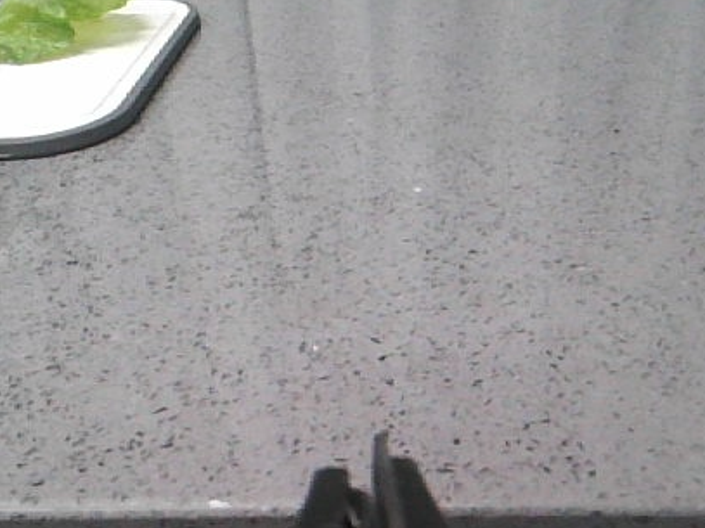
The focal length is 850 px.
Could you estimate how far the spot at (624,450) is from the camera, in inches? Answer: Approximately 8.1 in
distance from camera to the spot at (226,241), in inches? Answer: Approximately 11.9 in
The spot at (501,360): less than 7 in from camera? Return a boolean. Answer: False
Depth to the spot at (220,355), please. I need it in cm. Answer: Approximately 24.4 cm
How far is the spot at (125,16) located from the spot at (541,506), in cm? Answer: Approximately 45.0 cm
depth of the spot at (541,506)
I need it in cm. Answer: Approximately 19.1 cm
